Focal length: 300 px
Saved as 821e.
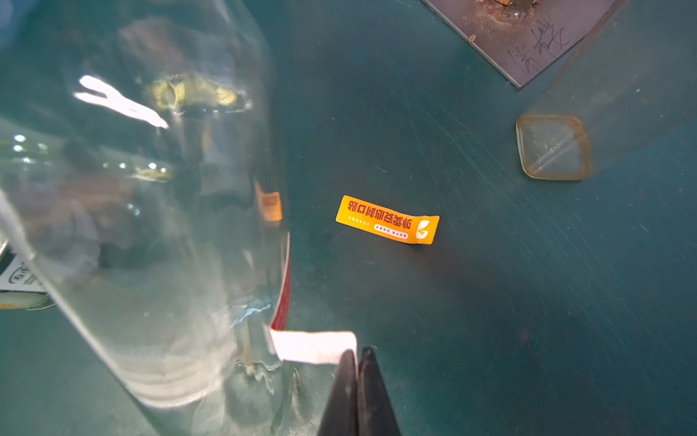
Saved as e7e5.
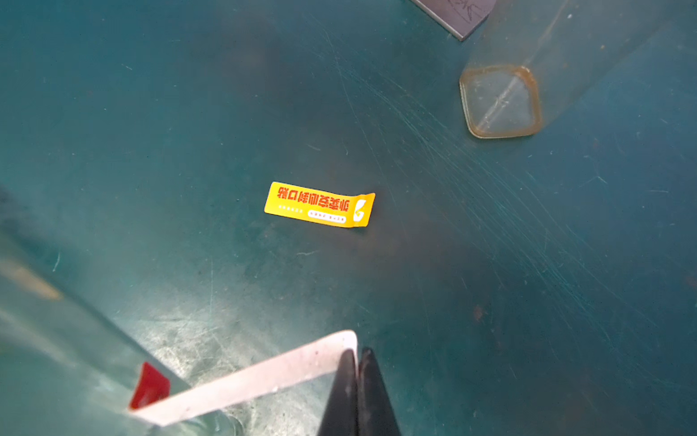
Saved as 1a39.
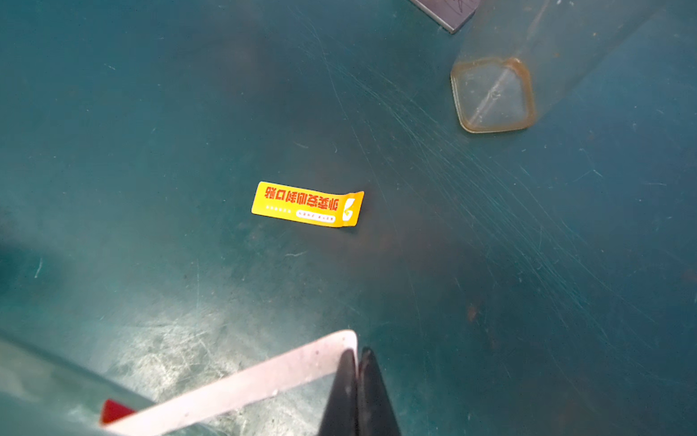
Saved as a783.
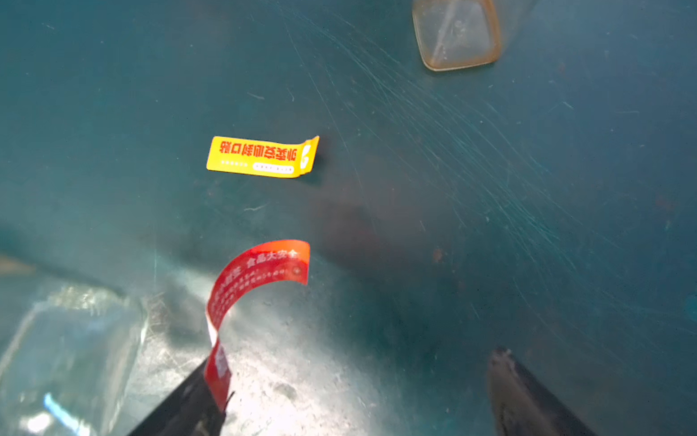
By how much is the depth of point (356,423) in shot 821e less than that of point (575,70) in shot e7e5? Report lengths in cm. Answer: 8.1 centimeters
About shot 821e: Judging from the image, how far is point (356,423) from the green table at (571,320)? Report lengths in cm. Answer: 21.2 centimeters
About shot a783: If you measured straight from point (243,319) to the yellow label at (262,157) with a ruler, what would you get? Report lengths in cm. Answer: 9.2 centimeters
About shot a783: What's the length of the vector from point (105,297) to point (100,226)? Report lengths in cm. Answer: 4.1 centimeters
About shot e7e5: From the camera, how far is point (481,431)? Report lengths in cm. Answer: 18.0 centimeters
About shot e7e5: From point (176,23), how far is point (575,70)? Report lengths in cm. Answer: 29.2 centimeters
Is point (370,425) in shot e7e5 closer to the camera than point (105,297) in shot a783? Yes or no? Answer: yes
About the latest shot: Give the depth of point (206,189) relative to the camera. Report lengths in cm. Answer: 19.1 centimeters
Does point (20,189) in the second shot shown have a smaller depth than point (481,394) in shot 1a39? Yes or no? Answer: no
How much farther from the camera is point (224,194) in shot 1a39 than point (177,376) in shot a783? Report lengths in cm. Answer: 3.2 centimeters
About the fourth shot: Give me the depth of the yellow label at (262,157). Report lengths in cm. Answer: 19.2 centimeters
